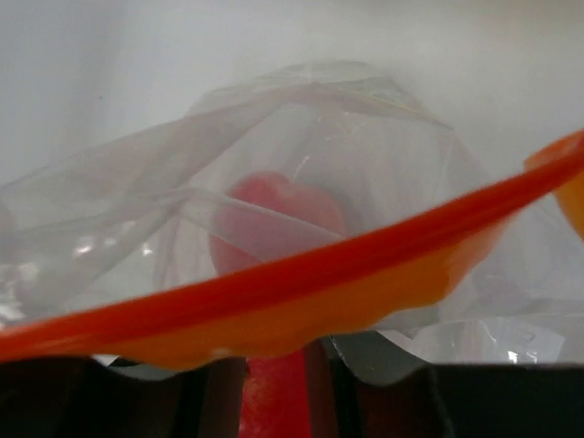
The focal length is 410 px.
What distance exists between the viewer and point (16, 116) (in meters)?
0.392

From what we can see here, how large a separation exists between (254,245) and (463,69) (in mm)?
152

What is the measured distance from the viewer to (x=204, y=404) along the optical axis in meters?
0.061

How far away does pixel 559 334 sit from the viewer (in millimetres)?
195

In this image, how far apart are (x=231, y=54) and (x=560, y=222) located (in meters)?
0.233

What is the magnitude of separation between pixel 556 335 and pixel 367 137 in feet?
0.454

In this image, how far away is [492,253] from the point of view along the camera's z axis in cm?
20.9

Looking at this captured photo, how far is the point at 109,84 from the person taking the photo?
345 mm

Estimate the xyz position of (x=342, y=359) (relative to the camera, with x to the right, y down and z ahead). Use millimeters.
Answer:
(9, 26, 75)

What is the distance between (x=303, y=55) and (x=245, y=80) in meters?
0.045

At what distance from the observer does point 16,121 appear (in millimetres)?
391

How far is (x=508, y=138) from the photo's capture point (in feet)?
0.710

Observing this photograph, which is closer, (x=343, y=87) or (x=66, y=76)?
(x=343, y=87)

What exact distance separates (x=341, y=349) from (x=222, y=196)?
0.163 m

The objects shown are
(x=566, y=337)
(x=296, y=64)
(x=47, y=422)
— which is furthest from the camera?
(x=296, y=64)

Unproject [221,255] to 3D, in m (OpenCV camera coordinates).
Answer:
(-0.039, 0.020, 0.223)

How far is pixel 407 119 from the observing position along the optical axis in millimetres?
234

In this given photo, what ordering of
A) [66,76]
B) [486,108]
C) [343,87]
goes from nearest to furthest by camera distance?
[486,108]
[343,87]
[66,76]

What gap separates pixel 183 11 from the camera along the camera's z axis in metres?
0.324

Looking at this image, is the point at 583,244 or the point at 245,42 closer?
the point at 583,244

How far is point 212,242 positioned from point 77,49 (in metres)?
0.265

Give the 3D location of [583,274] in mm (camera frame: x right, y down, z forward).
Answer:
(138, 26, 194)

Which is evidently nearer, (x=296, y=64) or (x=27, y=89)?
(x=296, y=64)
